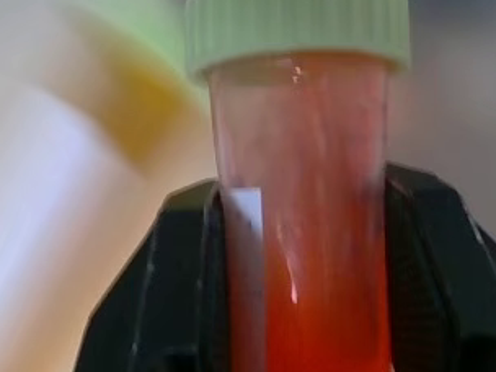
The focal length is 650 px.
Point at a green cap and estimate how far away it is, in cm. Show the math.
Position in the image: (281, 8)
Edges: (187, 25), (407, 13)
Apparent span = √((407 - 187)² + (25 - 13)²) = 220 px
Real span ≈ 3.0 cm
Distance = focal length × real span / apparent span = 650 × 3.0 / 220 = 8.9 cm
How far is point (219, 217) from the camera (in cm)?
8.9
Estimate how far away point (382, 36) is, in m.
0.085
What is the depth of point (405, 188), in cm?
8.7
